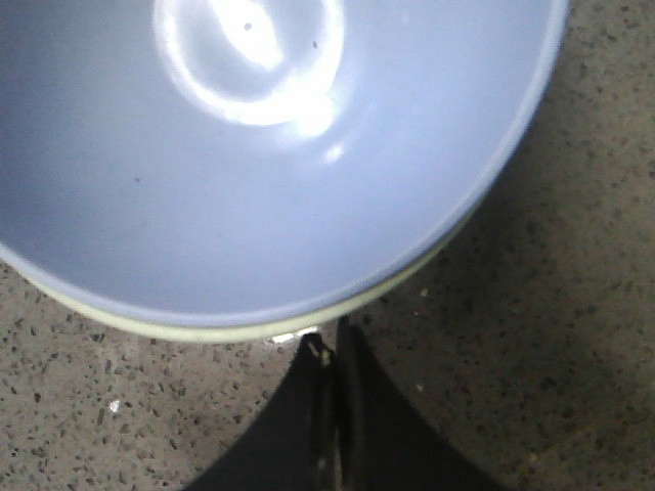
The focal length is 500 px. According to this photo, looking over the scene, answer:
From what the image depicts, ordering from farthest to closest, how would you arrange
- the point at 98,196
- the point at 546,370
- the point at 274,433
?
the point at 546,370 → the point at 98,196 → the point at 274,433

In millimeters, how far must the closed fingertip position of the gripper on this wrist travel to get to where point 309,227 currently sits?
34

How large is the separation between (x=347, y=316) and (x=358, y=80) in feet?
0.23

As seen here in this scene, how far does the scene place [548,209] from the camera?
0.15m

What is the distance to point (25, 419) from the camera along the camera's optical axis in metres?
0.16

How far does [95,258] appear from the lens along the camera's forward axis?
11.0cm

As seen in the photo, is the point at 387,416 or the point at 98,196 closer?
the point at 387,416

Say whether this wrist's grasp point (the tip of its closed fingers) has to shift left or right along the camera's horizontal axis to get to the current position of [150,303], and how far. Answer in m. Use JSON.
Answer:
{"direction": "left", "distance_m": 0.039}

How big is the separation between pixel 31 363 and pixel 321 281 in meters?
0.12

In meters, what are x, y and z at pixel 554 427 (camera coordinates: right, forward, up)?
(0.067, 0.149, -0.057)

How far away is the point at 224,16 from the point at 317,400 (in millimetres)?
116

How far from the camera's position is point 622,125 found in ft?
0.50

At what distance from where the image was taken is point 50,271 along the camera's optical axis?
10.4cm

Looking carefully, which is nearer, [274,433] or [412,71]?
[274,433]

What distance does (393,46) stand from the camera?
133 millimetres

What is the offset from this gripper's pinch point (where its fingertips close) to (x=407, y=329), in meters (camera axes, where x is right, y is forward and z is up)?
(0.023, 0.038, 0.003)

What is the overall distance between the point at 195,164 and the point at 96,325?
6.5 cm

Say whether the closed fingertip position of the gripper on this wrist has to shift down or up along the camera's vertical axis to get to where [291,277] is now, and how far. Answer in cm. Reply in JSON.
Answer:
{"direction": "up", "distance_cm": 2.3}

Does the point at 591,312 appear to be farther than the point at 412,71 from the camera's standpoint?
Yes

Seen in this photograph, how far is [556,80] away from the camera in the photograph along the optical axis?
15.6 cm

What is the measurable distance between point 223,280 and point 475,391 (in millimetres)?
87

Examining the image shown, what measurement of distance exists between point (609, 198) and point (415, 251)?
3.49 inches

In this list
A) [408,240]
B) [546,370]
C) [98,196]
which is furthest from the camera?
[546,370]

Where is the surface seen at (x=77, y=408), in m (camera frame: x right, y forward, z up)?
(-0.078, 0.161, -0.055)

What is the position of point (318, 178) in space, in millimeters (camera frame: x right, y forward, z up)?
(-1, 134, 15)

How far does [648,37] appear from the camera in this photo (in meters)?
0.15

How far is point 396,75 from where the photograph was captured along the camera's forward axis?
0.13 metres
